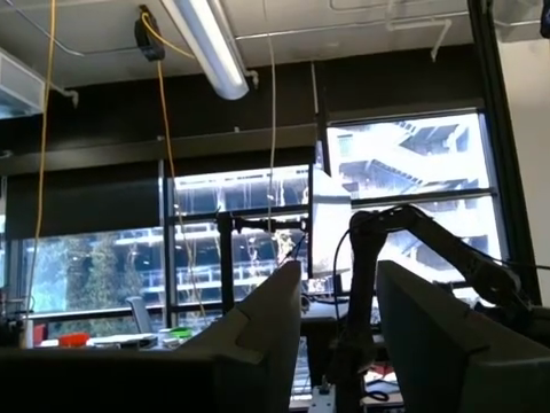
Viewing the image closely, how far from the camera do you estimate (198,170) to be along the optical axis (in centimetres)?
349.1

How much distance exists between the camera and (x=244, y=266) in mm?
3310

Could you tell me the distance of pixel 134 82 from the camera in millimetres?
3569

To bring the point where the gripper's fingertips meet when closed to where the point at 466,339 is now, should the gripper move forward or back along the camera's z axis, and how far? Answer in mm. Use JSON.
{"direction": "back", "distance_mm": 49}

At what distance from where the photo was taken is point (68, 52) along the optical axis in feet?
10.22

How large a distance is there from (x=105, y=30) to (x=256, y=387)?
3386 millimetres

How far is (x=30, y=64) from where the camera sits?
3.21 metres

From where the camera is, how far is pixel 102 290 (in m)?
3.44

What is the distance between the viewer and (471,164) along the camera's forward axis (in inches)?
128.37

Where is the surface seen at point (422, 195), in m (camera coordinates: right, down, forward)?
(1.343, -0.098, 3.283)

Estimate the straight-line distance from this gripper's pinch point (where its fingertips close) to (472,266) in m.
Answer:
0.57

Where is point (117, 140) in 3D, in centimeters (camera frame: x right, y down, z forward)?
(-143.7, -60.3, 351.5)

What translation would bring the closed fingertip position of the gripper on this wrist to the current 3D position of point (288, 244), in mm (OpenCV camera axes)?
(88, 276, 2748)

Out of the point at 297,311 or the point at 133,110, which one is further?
the point at 133,110

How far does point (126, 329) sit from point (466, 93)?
3.70 metres

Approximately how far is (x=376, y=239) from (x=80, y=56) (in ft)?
10.85

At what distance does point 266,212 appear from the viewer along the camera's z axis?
3.37m

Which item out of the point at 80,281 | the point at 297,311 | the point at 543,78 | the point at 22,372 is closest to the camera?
the point at 22,372

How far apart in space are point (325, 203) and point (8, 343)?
6.249 feet

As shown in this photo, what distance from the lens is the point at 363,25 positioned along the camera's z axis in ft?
9.66

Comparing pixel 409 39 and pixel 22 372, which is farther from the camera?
pixel 409 39

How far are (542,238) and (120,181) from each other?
12.093 feet

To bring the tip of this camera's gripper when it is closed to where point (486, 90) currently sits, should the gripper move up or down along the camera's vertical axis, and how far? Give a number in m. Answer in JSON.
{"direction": "up", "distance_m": 0.267}

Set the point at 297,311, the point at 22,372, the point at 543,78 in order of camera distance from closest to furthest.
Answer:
the point at 22,372
the point at 297,311
the point at 543,78

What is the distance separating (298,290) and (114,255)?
12.196ft

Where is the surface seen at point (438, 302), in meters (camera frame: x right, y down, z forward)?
(0.034, 0.020, 0.074)
